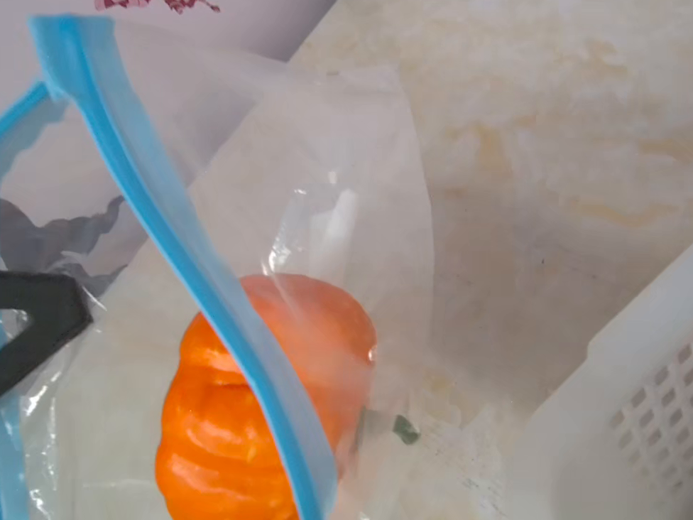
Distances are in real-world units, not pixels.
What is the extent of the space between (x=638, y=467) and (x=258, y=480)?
0.152m

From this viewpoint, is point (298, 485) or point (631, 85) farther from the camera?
point (631, 85)

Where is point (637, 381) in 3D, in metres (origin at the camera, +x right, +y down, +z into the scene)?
(0.096, 0.039, 0.165)

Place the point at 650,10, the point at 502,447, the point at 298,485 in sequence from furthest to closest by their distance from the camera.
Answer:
1. the point at 650,10
2. the point at 502,447
3. the point at 298,485

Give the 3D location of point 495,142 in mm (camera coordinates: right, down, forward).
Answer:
(111, -82, 379)

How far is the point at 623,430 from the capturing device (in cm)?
17.0

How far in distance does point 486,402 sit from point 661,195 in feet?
0.507

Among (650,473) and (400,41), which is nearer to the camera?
(650,473)

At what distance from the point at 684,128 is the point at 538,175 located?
3.30 inches

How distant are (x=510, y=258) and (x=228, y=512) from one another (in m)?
0.255

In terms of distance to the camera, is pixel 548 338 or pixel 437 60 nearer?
pixel 548 338

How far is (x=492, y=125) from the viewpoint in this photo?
0.390m

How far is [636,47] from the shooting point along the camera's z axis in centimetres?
36.6

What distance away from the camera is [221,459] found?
113mm

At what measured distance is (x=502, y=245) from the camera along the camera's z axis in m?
0.329

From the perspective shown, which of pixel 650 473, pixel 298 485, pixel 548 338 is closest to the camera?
pixel 298 485

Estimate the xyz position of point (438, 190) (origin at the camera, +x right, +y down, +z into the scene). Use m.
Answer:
(0.069, -0.049, 0.380)

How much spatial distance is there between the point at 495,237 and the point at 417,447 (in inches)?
5.61

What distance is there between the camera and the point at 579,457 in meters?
0.161

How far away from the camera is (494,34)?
1.461 feet

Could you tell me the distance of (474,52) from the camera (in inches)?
17.49

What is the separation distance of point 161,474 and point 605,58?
396 mm

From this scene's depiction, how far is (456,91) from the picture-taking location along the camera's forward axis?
428mm
